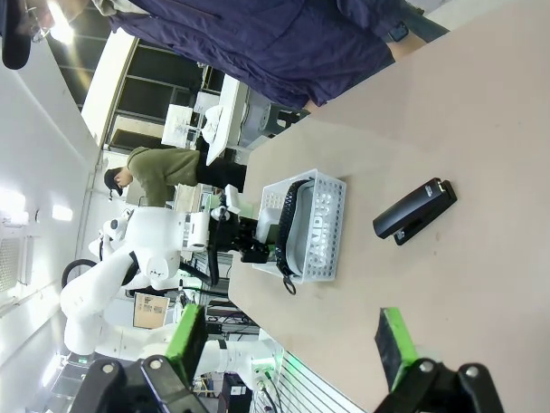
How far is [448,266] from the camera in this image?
39.8cm

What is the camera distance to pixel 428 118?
0.46 metres

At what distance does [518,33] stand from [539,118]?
4.54 inches

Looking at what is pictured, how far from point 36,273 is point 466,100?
438.0 centimetres

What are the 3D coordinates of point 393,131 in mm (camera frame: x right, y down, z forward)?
(212, -135, 559)

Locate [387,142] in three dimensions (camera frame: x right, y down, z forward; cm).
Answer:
(20.6, -11.7, 57.3)

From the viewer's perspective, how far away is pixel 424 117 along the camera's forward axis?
474 millimetres

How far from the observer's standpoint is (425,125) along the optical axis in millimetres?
468

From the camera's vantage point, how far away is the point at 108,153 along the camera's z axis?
5.10m

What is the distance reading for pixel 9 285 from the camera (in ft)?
8.29

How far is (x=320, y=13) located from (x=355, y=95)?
8.28 inches

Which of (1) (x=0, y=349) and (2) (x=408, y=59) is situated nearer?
(2) (x=408, y=59)

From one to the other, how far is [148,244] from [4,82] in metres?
2.96

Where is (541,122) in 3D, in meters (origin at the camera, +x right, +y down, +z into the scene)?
(0.289, -0.092, 0.265)

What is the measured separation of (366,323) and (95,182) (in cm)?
564.9

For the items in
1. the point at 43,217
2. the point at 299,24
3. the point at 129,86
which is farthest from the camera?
the point at 129,86

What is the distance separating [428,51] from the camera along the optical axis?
462 mm

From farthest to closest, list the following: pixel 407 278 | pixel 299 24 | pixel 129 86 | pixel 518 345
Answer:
pixel 129 86 → pixel 299 24 → pixel 407 278 → pixel 518 345

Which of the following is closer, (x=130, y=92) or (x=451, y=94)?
(x=451, y=94)

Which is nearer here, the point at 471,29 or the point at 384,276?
the point at 471,29

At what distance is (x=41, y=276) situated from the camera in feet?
11.05

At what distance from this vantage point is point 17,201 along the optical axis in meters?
2.73

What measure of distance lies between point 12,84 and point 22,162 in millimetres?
864
